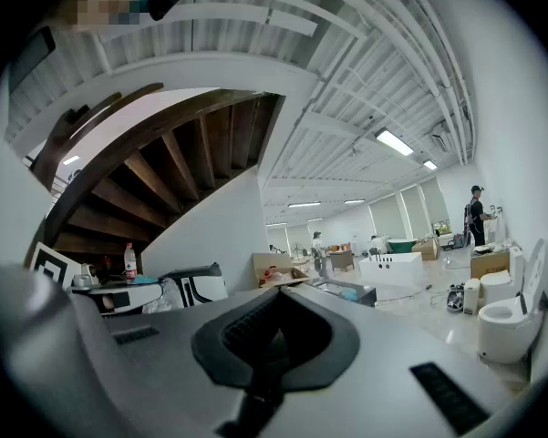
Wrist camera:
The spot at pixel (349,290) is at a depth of 1.11 metres.
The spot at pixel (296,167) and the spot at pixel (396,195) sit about 4.60 metres from each other.
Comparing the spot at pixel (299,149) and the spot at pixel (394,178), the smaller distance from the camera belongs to the spot at pixel (299,149).
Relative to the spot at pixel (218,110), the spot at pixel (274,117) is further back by 0.38 metres.
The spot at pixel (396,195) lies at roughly 4.23 metres from the camera.
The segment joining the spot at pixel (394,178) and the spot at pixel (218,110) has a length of 5.23 metres.
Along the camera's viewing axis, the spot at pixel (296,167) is 2.57 metres out.
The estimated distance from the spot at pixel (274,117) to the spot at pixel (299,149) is 0.94 metres.
